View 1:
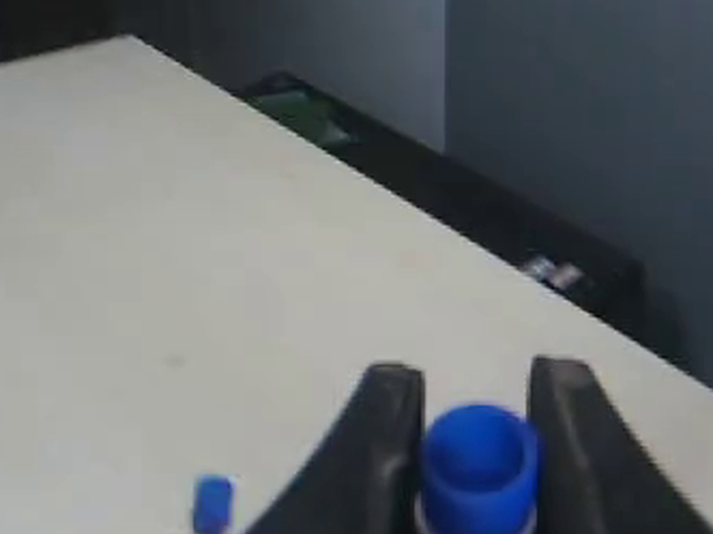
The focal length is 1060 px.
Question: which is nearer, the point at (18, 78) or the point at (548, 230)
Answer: point at (18, 78)

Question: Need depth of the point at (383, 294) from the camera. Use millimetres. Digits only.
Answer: 616

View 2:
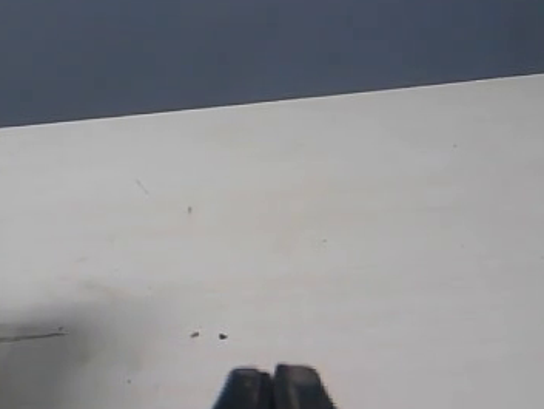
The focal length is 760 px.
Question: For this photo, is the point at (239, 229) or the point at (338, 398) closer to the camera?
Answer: point at (338, 398)

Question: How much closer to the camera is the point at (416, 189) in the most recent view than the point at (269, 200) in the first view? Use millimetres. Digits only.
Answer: 178

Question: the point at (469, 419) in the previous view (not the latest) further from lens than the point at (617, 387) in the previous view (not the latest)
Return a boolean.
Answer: False

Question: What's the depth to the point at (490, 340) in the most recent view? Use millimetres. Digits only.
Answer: 389

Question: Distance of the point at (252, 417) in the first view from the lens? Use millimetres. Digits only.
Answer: 533

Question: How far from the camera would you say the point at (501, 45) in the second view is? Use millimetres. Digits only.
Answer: 929

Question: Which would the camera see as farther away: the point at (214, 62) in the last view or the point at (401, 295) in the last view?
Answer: point at (214, 62) in the last view

